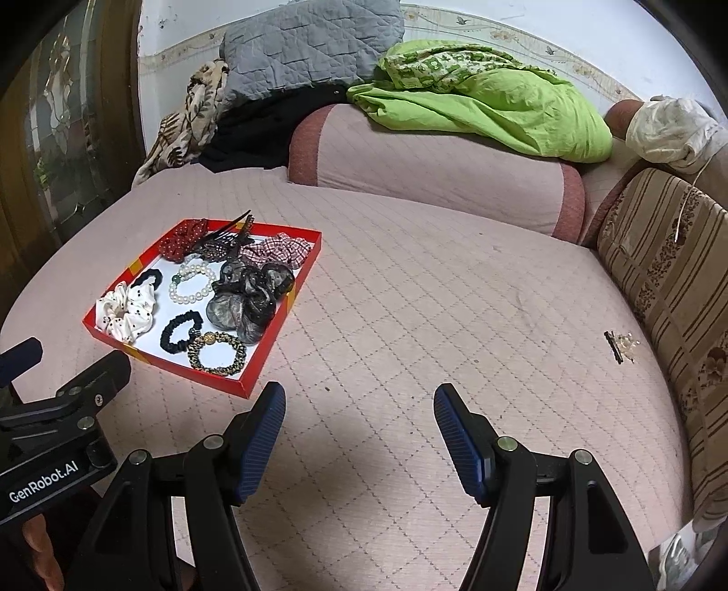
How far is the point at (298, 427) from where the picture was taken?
216 millimetres
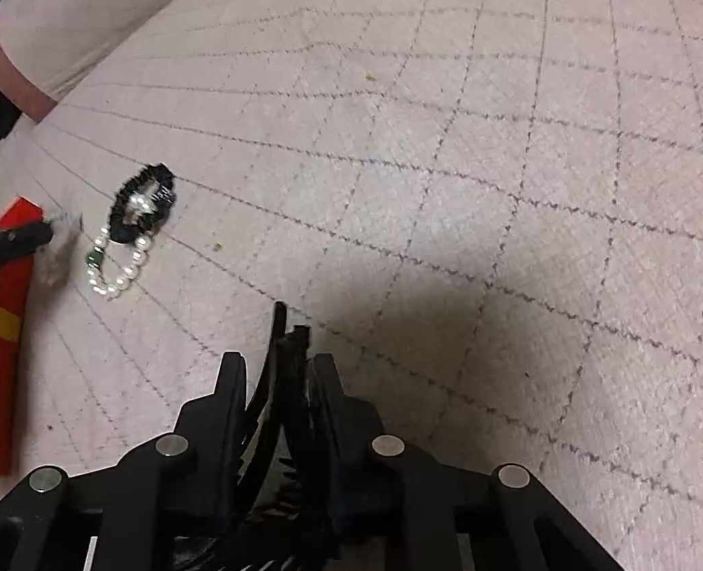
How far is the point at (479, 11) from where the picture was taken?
168 millimetres
